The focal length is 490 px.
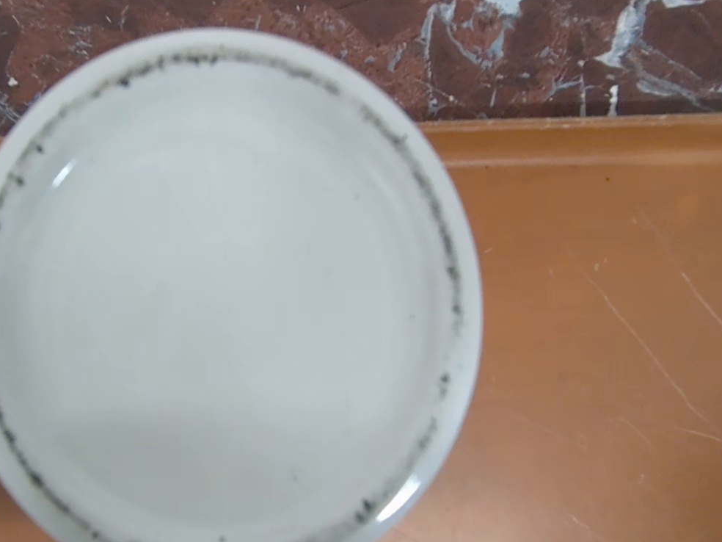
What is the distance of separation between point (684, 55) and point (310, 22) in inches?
4.81

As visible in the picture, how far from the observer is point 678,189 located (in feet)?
0.62

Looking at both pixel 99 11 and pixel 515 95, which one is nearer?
pixel 99 11

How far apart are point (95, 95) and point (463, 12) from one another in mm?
146

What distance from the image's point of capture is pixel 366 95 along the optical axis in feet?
0.24

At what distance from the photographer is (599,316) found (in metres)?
0.18

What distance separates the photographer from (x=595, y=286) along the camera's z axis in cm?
18.0

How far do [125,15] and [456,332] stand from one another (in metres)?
0.14

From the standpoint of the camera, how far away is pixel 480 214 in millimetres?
172

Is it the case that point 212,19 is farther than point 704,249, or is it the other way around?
point 704,249

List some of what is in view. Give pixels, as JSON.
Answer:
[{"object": "white glazed ceramic mug", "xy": [214, 302]}]

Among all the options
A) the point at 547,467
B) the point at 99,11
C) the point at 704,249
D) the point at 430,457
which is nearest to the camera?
the point at 430,457

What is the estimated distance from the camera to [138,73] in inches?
2.53

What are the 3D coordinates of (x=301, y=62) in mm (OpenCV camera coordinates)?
(-9, -27, 71)

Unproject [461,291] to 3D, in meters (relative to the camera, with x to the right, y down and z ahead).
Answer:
(0.012, 0.003, 0.073)

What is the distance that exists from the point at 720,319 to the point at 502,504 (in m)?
0.09

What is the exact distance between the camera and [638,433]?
0.18 metres

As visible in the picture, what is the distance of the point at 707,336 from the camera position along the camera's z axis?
0.19m
